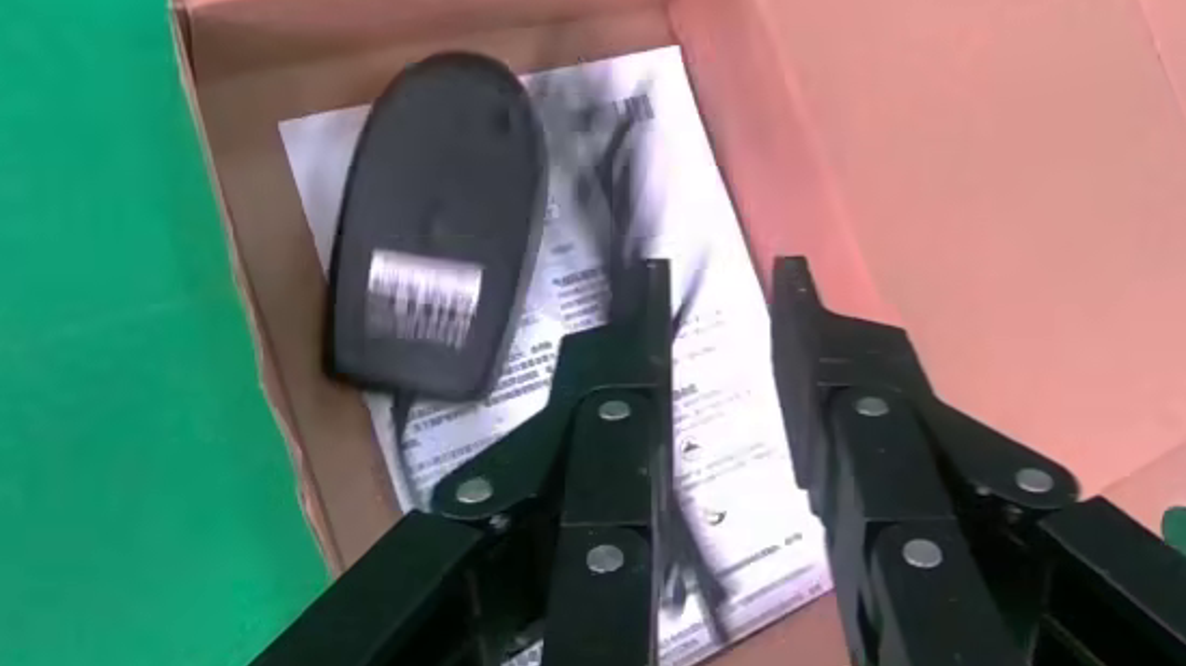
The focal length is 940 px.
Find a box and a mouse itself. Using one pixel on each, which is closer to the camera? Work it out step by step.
Box: pixel (952, 26), depth ≈ 33.5 cm
Mouse itself: pixel (438, 227), depth ≈ 27.0 cm
Compare the depths: 27.0 < 33.5
Answer: mouse itself
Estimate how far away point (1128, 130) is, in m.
0.363
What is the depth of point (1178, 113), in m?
0.377
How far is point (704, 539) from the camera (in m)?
0.315
